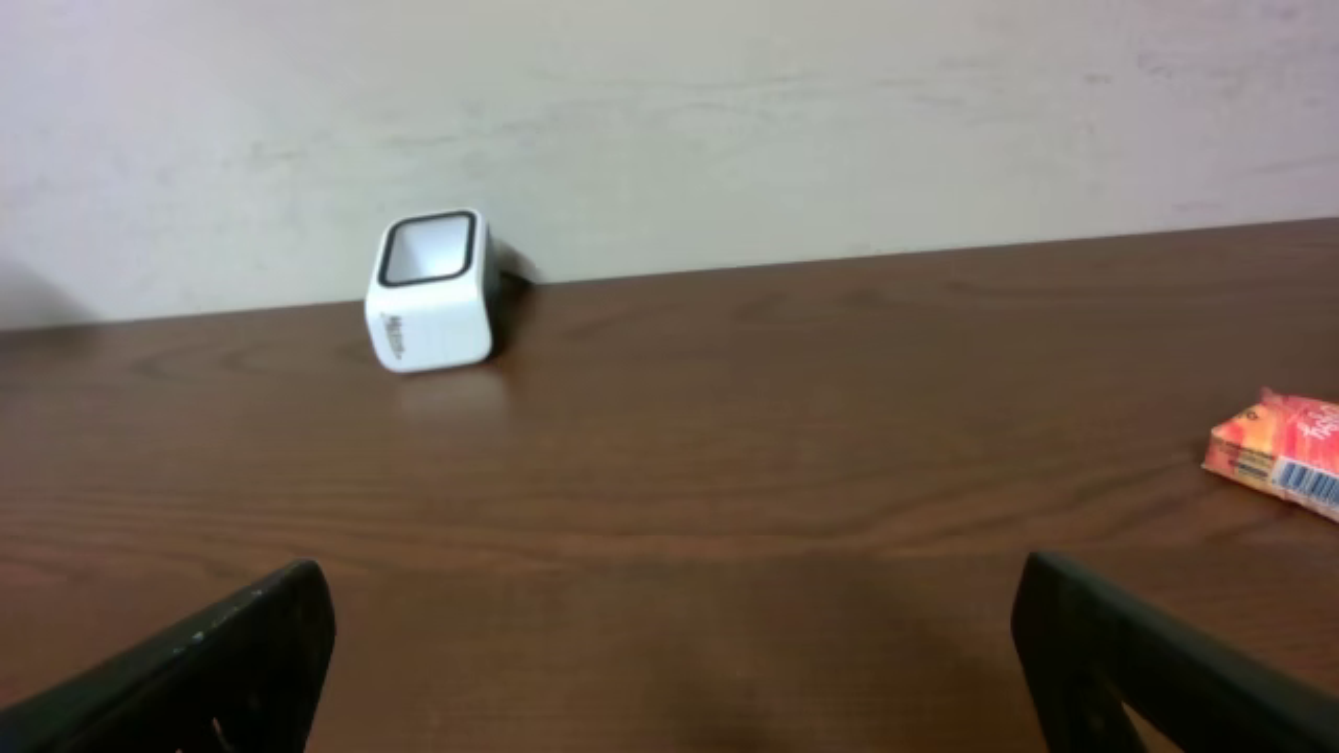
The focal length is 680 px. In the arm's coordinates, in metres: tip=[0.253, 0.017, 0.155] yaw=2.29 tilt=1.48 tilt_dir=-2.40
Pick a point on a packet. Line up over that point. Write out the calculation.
Packet: pixel (1277, 446)
Going straight down, the gripper lands: below the picture
Offset right in the picture ≈ 0.256 m
Offset up in the picture ≈ 0.184 m
Picture right, in the arm's axes = (cos(yaw), sin(yaw)) = (cos(2.29), sin(2.29)) = (-0.659, 0.752)
Picture up, in the arm's axes = (-sin(yaw), cos(yaw)) = (-0.752, -0.659)
Move = offset right * picture right + offset up * picture up = 0.256 * (-0.659, 0.752) + 0.184 * (-0.752, -0.659) = (-0.307, 0.071) m
New position = tip + move = (0.253, 0.017) + (-0.307, 0.071) = (-0.054, 0.088) m
Distance to move = sqrt((-0.307)^2 + 0.071^2) = 0.315 m
Lined up already (within 0.02 m)? 0.315 >= 0.02, so no
